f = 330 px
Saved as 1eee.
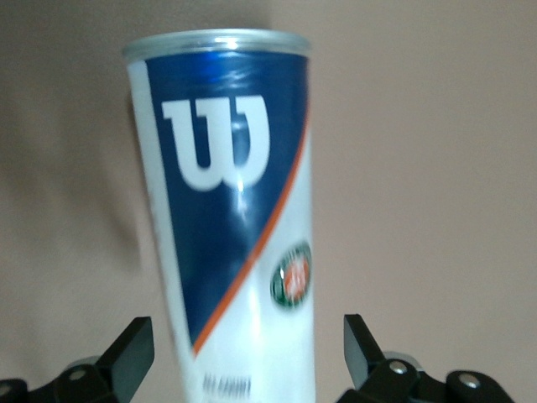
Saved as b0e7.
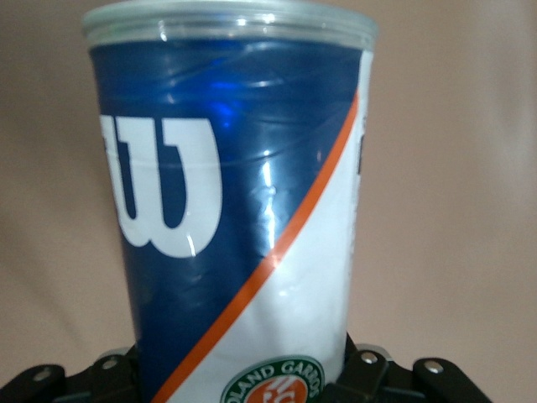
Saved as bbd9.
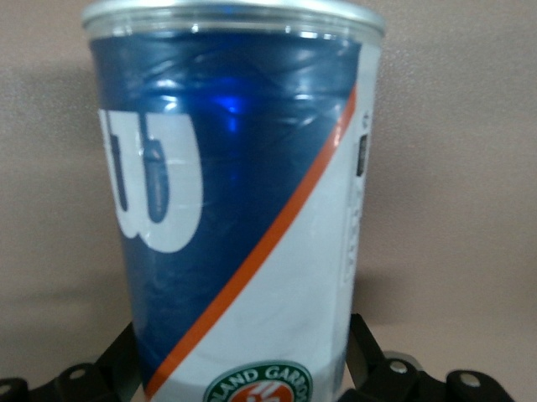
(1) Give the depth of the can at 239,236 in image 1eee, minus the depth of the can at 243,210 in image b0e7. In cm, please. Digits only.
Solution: 5.3
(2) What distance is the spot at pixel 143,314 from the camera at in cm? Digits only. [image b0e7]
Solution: 9.2
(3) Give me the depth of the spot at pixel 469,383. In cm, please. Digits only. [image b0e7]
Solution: 9.5
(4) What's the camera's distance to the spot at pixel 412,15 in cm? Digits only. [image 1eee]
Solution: 19.9
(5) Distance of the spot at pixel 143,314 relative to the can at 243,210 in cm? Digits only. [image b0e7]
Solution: 4.4
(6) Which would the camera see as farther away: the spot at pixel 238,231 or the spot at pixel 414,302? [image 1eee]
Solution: spot at pixel 414,302
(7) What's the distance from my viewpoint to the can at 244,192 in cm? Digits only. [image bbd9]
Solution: 7.7
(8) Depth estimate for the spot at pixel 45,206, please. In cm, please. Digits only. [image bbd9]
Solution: 14.1
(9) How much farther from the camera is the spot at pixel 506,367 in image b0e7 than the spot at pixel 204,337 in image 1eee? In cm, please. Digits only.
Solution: 22.2
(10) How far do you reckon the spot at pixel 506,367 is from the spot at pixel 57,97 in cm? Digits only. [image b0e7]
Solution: 51.1
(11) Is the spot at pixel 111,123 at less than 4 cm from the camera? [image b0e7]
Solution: no
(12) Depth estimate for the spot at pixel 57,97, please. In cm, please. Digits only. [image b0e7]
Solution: 22.6
